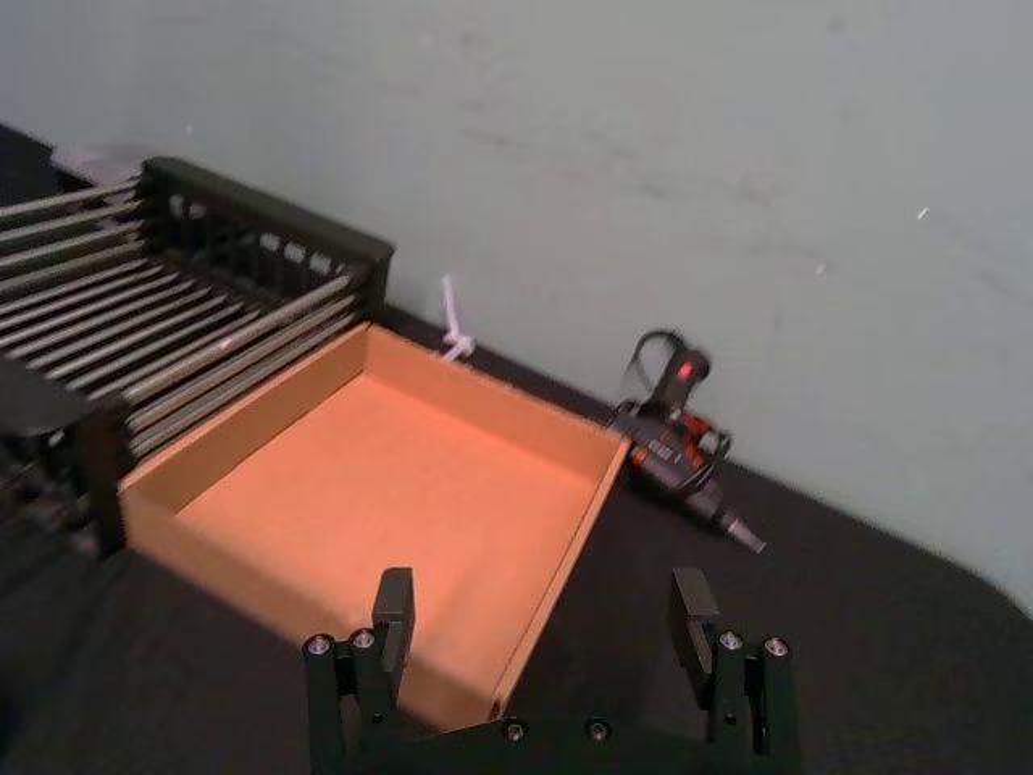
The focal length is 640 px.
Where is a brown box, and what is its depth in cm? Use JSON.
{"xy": [381, 456], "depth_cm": 39.5}
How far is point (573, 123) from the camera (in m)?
0.43
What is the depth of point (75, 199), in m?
0.42
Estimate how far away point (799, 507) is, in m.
0.45
